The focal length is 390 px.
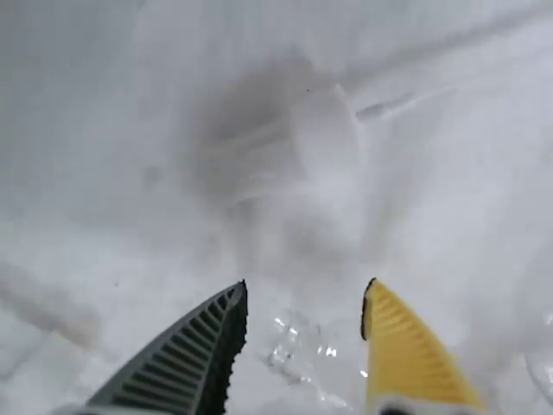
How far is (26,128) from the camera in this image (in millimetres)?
120

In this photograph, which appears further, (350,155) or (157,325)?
(157,325)

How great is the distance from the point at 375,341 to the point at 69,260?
0.349 ft

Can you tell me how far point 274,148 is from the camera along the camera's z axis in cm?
12.5

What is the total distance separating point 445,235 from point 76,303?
0.446ft

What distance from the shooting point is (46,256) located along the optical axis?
5.37 inches

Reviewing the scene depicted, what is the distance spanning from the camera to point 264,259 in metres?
0.140

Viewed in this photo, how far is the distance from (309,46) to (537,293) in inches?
4.93

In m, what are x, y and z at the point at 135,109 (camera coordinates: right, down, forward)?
(-0.043, -0.030, 0.119)

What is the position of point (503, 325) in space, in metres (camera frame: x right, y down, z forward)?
(0.089, 0.047, 0.155)

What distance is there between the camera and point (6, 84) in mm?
115

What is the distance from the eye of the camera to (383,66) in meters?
0.117

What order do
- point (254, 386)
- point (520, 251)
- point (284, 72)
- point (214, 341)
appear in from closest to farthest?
point (214, 341) → point (284, 72) → point (520, 251) → point (254, 386)

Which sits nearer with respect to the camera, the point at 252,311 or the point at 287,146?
the point at 287,146

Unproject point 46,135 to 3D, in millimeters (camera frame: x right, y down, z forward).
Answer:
(-72, -22, 121)

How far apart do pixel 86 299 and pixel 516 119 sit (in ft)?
0.523

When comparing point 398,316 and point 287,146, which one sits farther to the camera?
point 287,146

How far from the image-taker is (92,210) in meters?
0.131

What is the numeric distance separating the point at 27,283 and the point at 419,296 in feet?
0.473

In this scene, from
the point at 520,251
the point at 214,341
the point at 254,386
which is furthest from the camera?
the point at 254,386

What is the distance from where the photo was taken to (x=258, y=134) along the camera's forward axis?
123mm

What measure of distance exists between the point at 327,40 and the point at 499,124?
0.062 m

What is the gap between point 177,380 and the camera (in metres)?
0.082
